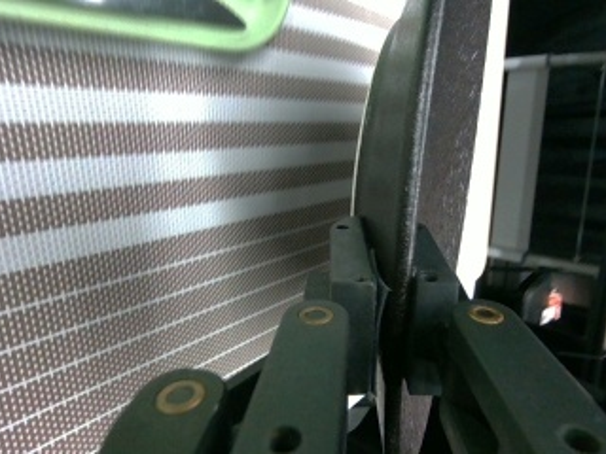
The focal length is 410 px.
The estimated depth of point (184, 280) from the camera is 18.0 cm.
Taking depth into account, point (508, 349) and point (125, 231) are 13.8 cm apart.
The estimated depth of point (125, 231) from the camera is 15.9 cm.
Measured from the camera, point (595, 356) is 99.5 cm away.
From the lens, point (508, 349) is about 6.2 cm away.
